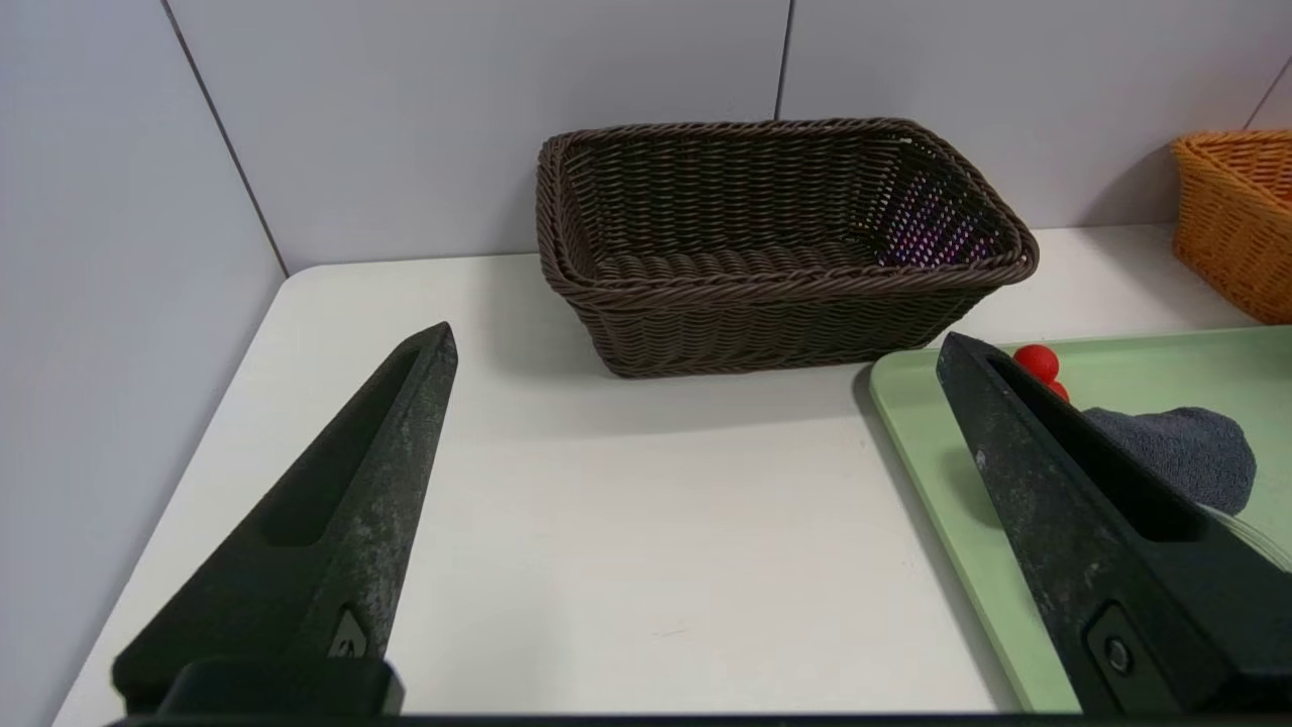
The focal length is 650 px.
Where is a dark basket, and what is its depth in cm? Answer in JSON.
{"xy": [777, 243], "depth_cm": 54.1}
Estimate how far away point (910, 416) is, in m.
0.41
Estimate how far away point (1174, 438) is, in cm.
33.1
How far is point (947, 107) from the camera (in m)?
0.50
